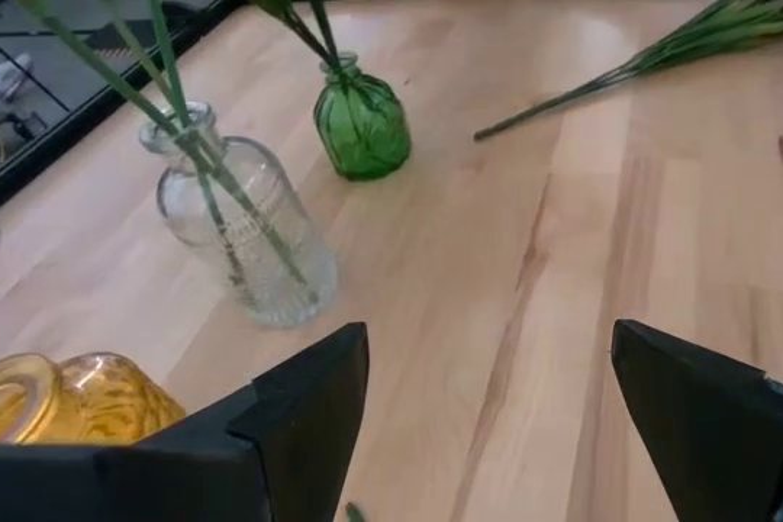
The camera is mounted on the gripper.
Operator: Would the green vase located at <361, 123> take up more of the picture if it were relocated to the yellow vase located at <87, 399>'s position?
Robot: Yes.
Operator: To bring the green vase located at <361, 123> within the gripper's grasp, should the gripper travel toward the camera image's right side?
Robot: No.
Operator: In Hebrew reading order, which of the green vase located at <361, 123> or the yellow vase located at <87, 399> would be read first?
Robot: The green vase.
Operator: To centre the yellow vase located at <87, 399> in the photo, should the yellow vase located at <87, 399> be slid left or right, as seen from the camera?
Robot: Right.
